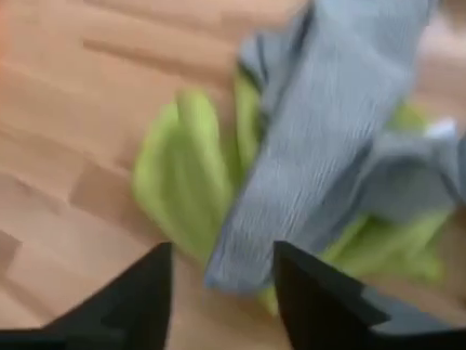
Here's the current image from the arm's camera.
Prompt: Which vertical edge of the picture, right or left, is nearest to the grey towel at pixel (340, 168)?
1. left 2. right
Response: 2. right

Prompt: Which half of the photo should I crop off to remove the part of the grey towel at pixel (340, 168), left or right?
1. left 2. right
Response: 2. right

